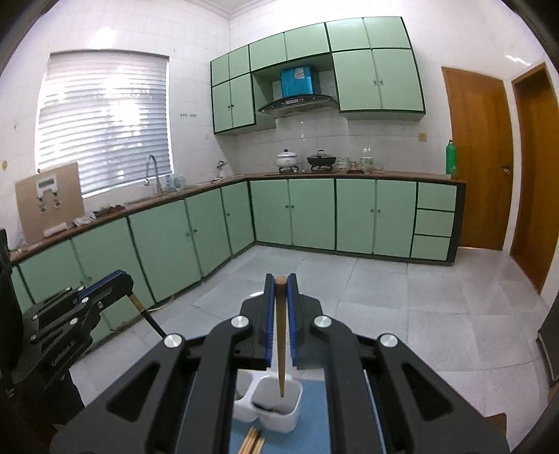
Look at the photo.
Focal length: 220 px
Estimate depth: the spot at [160, 98]. Answer in m. Approximately 1.65 metres.
Looking at this photo, is the spot at [365, 391] farther from the camera than the spot at [306, 264]? (yes/no) no
How far apart are the spot at [359, 197] and the spot at [365, 391] in real space, point to point (m)? 1.86 metres
How far does the spot at [202, 228] lie from the point of view of this shot (m)? The depth is 1.71 metres.
